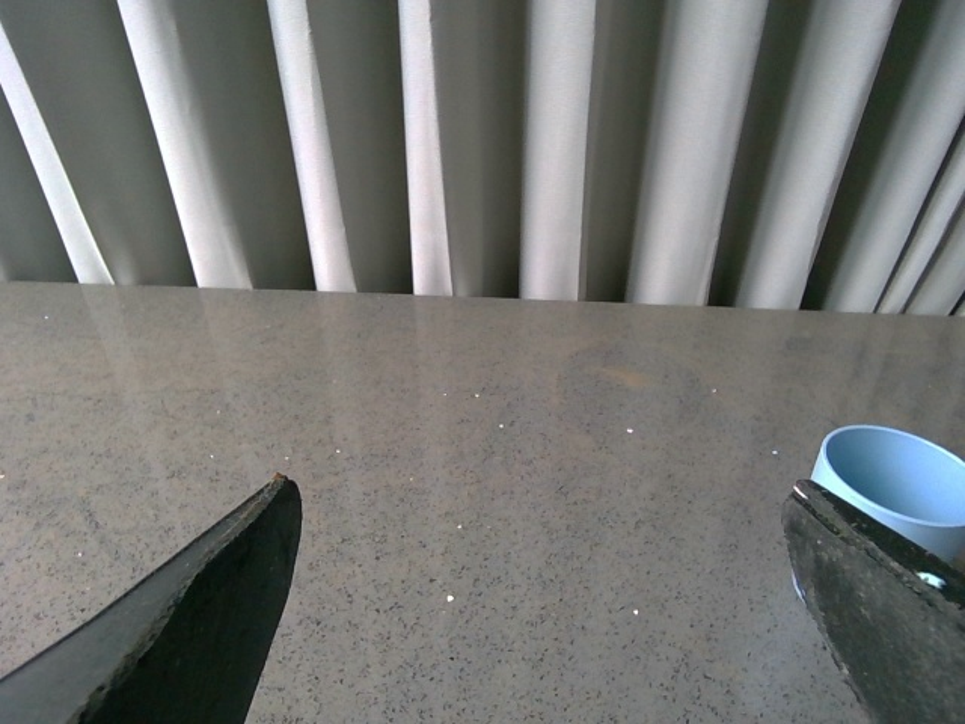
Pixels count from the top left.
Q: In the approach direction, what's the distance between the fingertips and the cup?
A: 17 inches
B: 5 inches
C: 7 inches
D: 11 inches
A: C
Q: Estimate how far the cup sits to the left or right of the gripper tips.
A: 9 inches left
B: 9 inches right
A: B
